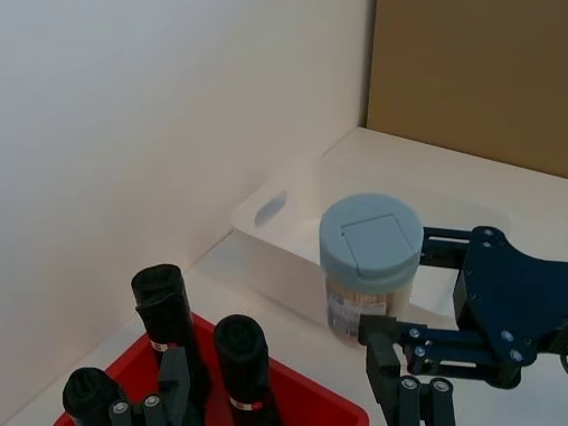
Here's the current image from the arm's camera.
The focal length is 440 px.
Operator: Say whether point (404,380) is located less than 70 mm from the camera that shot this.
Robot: no
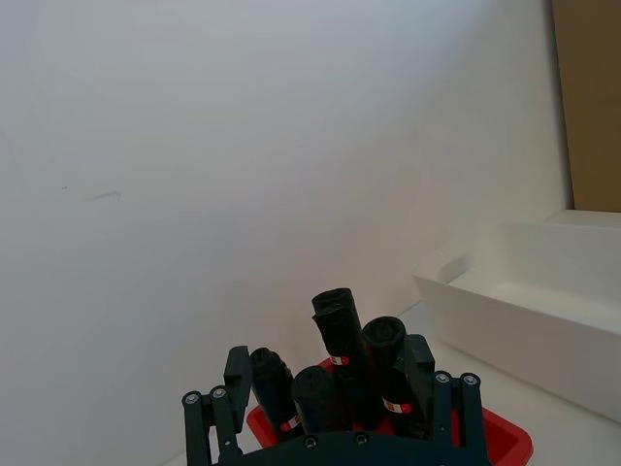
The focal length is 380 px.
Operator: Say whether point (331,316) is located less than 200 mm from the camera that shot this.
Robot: no
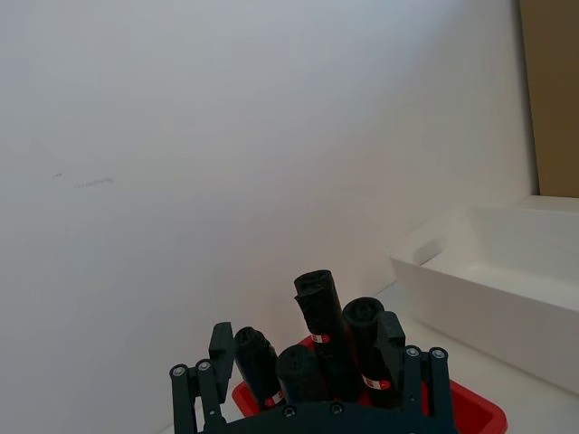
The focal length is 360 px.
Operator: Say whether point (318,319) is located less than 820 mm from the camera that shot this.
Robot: yes
